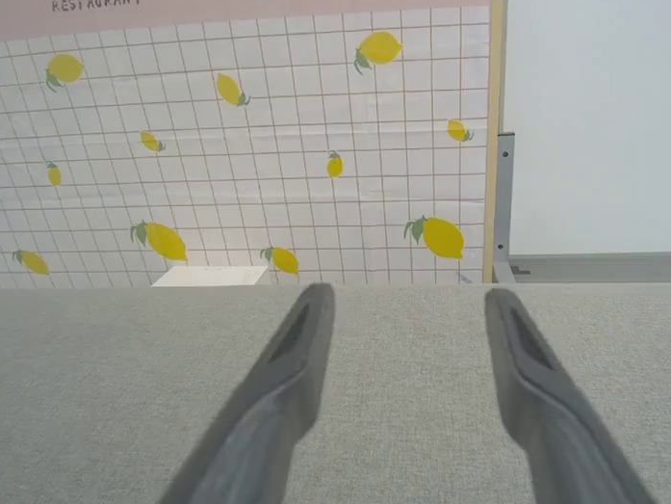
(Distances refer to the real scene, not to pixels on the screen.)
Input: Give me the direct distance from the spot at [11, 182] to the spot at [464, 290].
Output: 107.4 cm
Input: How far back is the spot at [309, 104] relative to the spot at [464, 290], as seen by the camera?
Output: 46.3 cm
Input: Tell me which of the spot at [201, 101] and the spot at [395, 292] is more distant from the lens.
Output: the spot at [201, 101]
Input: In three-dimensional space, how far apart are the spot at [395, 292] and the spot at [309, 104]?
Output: 55.7 cm
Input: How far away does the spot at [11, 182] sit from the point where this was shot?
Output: 110.0 cm
